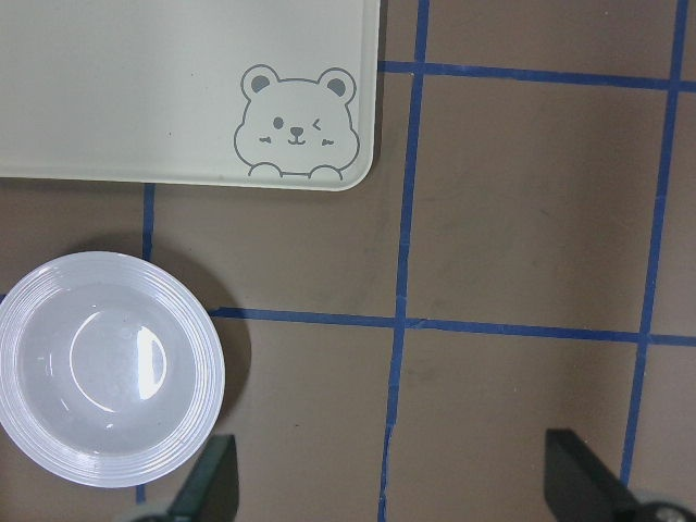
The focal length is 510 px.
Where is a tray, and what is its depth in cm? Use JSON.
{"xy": [163, 87], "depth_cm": 46.1}
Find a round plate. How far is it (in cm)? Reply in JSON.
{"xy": [102, 380], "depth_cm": 48.6}
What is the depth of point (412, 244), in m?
0.479
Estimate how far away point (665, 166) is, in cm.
47.1
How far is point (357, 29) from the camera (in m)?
0.456
